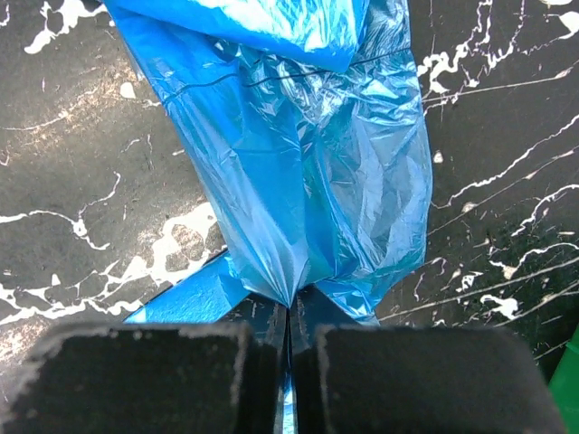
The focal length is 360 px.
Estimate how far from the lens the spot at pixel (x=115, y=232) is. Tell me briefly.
Somewhere near 14.4 cm.
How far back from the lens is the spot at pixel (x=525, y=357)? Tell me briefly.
Around 3.3 cm.
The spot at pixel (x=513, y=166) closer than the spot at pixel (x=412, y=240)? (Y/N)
N
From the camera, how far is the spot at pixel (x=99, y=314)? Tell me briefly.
Roughly 15.2 cm from the viewpoint.
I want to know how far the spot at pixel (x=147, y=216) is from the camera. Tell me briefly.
I'd say 14.4 cm.
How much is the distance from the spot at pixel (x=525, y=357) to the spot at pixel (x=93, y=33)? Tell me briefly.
I get 15.5 cm.
